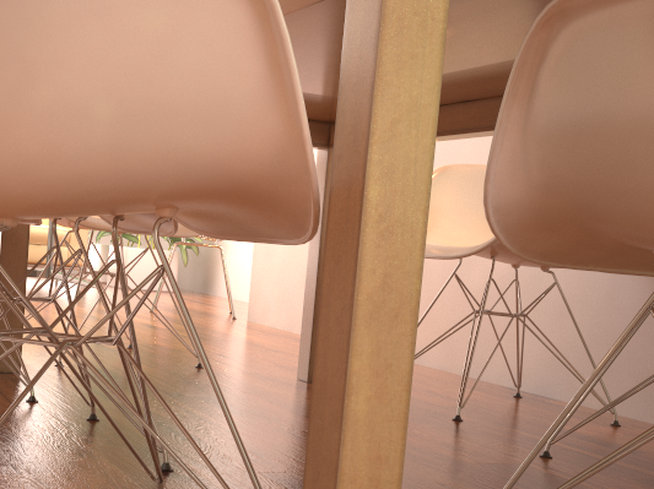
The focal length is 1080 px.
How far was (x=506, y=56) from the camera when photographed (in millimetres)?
2062

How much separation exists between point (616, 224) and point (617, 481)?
1033 millimetres

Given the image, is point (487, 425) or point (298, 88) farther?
point (487, 425)

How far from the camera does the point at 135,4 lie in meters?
1.06

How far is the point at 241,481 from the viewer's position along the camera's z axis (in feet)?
5.96

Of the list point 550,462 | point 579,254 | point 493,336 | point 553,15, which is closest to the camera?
point 553,15

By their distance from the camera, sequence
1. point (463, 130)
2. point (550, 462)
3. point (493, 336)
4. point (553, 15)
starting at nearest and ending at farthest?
point (553, 15), point (550, 462), point (463, 130), point (493, 336)

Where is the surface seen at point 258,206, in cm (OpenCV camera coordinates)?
(-8, -4, 123)

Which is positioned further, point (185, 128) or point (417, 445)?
point (417, 445)

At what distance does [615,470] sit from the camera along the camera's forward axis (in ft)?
7.49

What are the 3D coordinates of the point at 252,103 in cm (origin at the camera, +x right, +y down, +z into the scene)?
(-8, -14, 113)

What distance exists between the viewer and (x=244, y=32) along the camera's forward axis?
1102 mm

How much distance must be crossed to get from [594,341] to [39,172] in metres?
2.51

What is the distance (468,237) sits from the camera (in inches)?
130

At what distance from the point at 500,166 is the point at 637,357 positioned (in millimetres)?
1997

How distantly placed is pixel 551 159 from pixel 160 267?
1.55ft

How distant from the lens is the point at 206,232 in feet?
5.08

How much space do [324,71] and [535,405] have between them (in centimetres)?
138

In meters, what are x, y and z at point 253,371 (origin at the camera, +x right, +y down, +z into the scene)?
(-0.23, 0.41, 3.43)

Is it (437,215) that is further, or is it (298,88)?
(437,215)

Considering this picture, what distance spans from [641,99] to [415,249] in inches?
11.4

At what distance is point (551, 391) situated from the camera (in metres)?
3.47

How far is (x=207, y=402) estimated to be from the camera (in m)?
2.68
